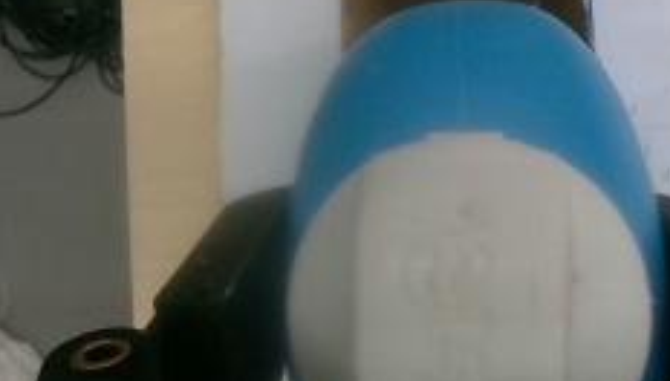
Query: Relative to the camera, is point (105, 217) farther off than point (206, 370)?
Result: yes
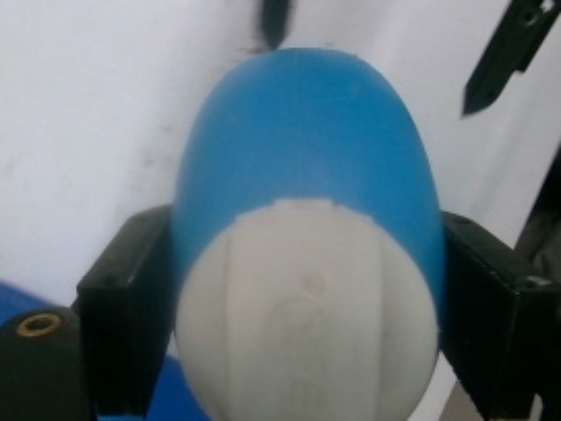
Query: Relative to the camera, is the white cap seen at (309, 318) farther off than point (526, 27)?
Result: no
